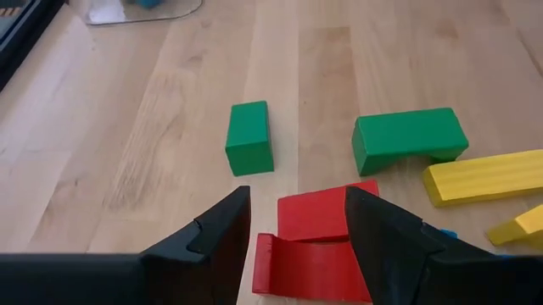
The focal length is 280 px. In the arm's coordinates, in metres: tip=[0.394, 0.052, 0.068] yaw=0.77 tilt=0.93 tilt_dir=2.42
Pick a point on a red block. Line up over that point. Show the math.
Red block: at (311, 221)
Spot straight below the gripper: (302, 244)
Error right in the picture ≈ 0.007 m
Error up in the picture ≈ 0.013 m
Picture right, in the arm's axes = (cos(yaw), sin(yaw)) = (cos(0.77), sin(0.77)) = (0.718, 0.696)
Picture up, in the arm's axes = (-sin(yaw), cos(yaw)) = (-0.696, 0.718)
Move = error right × picture right + error up × picture up = 0.007 × (0.718, 0.696) + 0.013 × (-0.696, 0.718) = (-0.004, 0.014) m
Target = tip + move = (0.394, 0.052) + (-0.004, 0.014) = (0.390, 0.066) m
Length of the move = √((-0.004)² + 0.014²) = 0.015 m
Lined up before the move (within 0.02 m)? 0.015 < 0.02, so yes
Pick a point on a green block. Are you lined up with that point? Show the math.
Green block: at (421, 132)
Spot straight below the gripper: (302, 244)
Error right in the picture ≈ 0.076 m
Error up in the picture ≈ 0.058 m
Picture right, in the arm's axes = (cos(yaw), sin(yaw)) = (cos(0.77), sin(0.77)) = (0.718, 0.696)
Picture up, in the arm's axes = (-sin(yaw), cos(yaw)) = (-0.696, 0.718)
Move = error right × picture right + error up × picture up = 0.076 × (0.718, 0.696) + 0.058 × (-0.696, 0.718) = (0.014, 0.095) m
Target = tip + move = (0.394, 0.052) + (0.014, 0.095) = (0.408, 0.147) m
Length of the move = √(0.014² + 0.095²) = 0.096 m
Lined up (within 0.02 m)? 0.096 ≥ 0.02, so no
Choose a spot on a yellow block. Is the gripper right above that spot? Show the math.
Yellow block: at (495, 177)
Spot straight below the gripper: (302, 244)
Error right in the picture ≈ 0.118 m
Error up in the picture ≈ 0.034 m
Picture right, in the arm's axes = (cos(yaw), sin(yaw)) = (cos(0.77), sin(0.77)) = (0.718, 0.696)
Picture up, in the arm's axes = (-sin(yaw), cos(yaw)) = (-0.696, 0.718)
Move = error right × picture right + error up × picture up = 0.118 × (0.718, 0.696) + 0.034 × (-0.696, 0.718) = (0.061, 0.107) m
Target = tip + move = (0.394, 0.052) + (0.061, 0.107) = (0.455, 0.159) m
Length of the move = √(0.061² + 0.107²) = 0.123 m
Lined up (within 0.02 m)? 0.123 ≥ 0.02, so no
